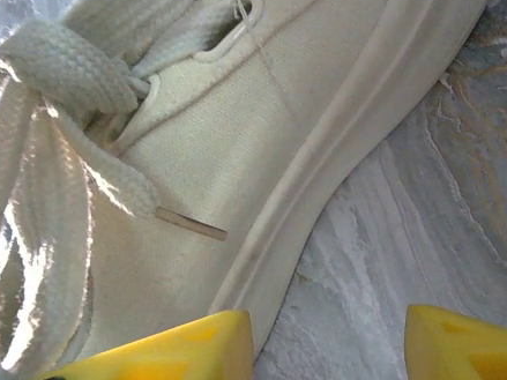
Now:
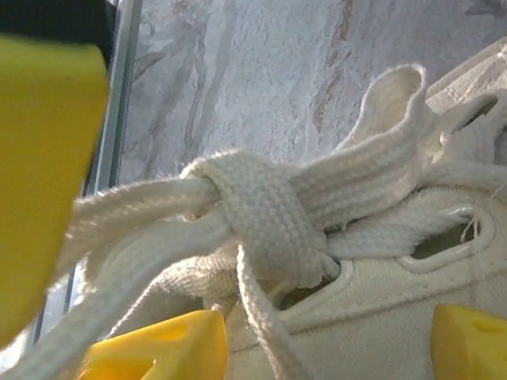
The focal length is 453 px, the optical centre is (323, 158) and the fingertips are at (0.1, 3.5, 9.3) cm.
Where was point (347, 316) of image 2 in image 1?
[167, 116]
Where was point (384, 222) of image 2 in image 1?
[171, 31]
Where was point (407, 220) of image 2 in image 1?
[189, 22]
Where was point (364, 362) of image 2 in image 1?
[199, 150]
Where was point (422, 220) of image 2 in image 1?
[202, 17]
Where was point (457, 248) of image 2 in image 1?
[238, 29]
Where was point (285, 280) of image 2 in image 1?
[106, 113]
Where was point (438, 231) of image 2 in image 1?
[218, 21]
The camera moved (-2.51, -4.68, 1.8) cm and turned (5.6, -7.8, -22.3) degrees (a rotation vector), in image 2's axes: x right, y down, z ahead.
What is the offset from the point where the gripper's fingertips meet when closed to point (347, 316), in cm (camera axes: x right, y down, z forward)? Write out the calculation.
In image 1: (167, 116)
Lens distortion: small
Without the rotation = (167, 116) rotated by (-5.6, 7.8, 22.3) degrees = (251, 118)
Shift in y = 118 - 316 = -198 px
Pixels from centre = 118 - 158 = -40 px
Depth = (focal length · move down - pixels from centre · move ahead) / shift = (453 · (-4.68) - (-40) · 1.8) / (-198) = (-2120.04 - (-72)) / (-198) = -2048.04 / (-198) = 10.3 cm
Right of the camera = (x - centre x) · depth / focal length = (347 - 323) · 10.3 / 453 = 0.5 cm
Down from the camera = (y - centre y) · depth / focal length = (316 - 158) · 10.3 / 453 = 3.6 cm
Offset = (right, down, depth) - fingertips = (0.5, 3.6, 10.3) - (0.1, 3.5, 9.3) = (0.4, 0.1, 1.0) cm
Is that point where the fingertips would close? maybe
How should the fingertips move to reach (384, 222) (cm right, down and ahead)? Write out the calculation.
In image 1: (171, 31)
Lens distortion: small
Without the rotation = (171, 31) rotated by (-5.6, 7.8, 22.3) degrees = (286, 46)
Shift in y = 46 - 222 = -176 px
Pixels from centre = 46 - 158 = -112 px
Depth = (focal length · move down - pixels from centre · move ahead) / shift = (453 · (-4.68) - (-112) · 1.8) / (-176) = (-2120.04 - (-201.6)) / (-176) = -1918.44 / (-176) = 10.9 cm
Right of the camera = (x - centre x) · depth / focal length = (384 - 323) · 10.9 / 453 = 1.5 cm
Down from the camera = (y - centre y) · depth / focal length = (222 - 158) · 10.9 / 453 = 1.5 cm
Offset = (right, down, depth) - fingertips = (1.5, 1.5, 10.9) - (0.1, 3.5, 9.3) = (1.4, -2.0, 1.6) cm
Is that point where the fingertips would close? no
